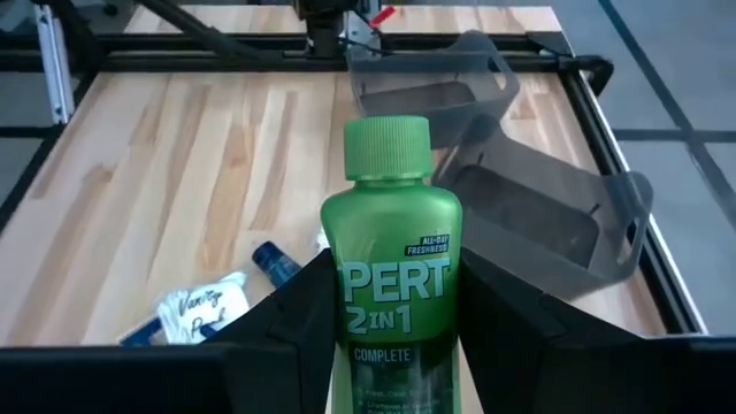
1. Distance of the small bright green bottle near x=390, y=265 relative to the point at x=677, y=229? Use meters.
1.754 meters
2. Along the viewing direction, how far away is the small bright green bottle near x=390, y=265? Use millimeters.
88 millimeters
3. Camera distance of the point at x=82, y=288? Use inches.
15.5 inches
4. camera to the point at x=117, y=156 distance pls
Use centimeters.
49.2 centimeters
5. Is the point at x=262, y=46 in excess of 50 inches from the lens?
no
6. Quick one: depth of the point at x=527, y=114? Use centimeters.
53.8 centimeters
